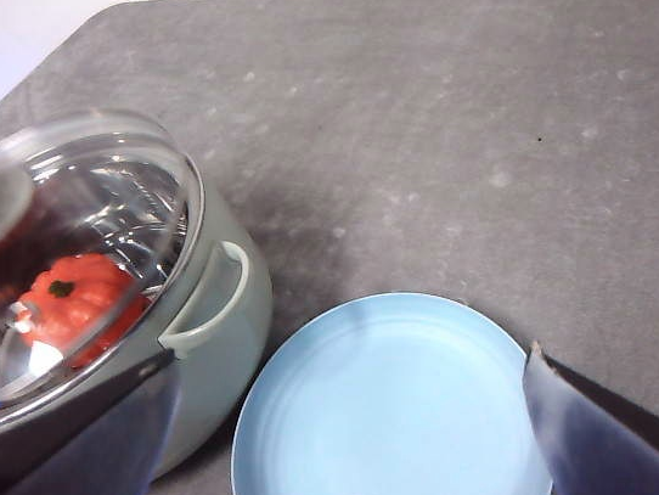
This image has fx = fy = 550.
> Does the camera see the steamer at (215, 332) from a shorter distance than the pumpkin at (79, 297)? (Y/N)
Y.
> Tell me by how much the point at (452, 140) is farther from the camera than the blue plate at (390, 416). Give it in millimetres. Roughly is fine.
151
> Which has more distance from the camera: the point at (24, 21) or the counter at (501, 127)?
point at (24, 21)
> Which of these is closer to the viewer: the point at (603, 491) or the point at (202, 45)?
point at (603, 491)
> Is the point at (587, 460) at a shallower depth than the point at (421, 190)? (Y/N)
Y.
> Can you tell how far the point at (472, 341) is from the camera, in millimetres? Roughly is fine.
364
> What's the length of the vector from the blue plate at (390, 416) to the pumpkin at (79, 297), in millimetres? Roughly is fine.
219
